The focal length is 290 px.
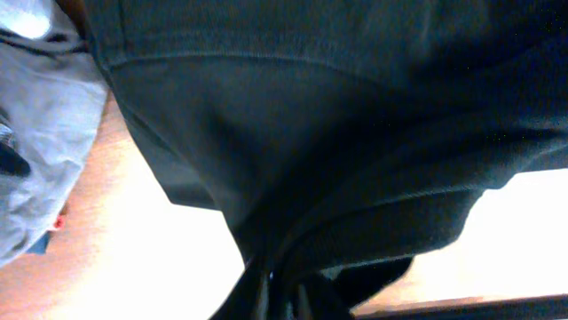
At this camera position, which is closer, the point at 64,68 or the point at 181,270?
the point at 64,68

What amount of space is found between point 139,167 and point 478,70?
23.3 centimetres

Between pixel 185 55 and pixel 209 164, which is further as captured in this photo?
pixel 209 164

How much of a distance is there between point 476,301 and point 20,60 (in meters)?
0.437

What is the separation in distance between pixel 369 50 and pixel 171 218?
0.696 ft

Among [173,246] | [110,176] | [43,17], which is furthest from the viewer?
[173,246]

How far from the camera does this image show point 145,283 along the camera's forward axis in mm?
330

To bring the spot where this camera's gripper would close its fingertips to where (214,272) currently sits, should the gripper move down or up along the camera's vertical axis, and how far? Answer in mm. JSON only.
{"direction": "down", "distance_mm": 86}

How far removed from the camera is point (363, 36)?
14.4 centimetres

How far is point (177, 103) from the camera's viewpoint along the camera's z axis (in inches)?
6.51

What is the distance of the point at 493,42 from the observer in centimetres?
14.8

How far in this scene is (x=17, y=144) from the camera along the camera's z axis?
0.548ft

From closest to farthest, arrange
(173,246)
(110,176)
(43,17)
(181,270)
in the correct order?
(43,17)
(110,176)
(173,246)
(181,270)

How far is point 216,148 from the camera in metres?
0.174

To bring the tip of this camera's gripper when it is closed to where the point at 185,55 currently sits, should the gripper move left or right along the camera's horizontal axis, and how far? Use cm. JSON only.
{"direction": "left", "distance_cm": 5.1}

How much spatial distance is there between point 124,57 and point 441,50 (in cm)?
16.8

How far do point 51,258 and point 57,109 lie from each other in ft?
0.761

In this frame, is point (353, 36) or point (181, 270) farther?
point (181, 270)

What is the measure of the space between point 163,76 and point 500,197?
0.833 ft

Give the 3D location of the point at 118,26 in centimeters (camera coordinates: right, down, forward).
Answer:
(-8.5, -6.8, 14.5)

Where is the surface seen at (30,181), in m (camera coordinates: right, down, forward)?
(-0.165, 0.014, 0.186)

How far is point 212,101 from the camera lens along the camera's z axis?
163 millimetres

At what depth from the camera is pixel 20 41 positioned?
0.139m

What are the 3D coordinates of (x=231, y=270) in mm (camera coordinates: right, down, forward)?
(-57, 116, 304)

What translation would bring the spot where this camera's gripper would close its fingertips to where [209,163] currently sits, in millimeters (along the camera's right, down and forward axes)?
(-45, -32, 81)

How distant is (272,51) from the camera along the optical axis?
0.478ft

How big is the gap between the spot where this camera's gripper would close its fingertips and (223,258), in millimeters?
214
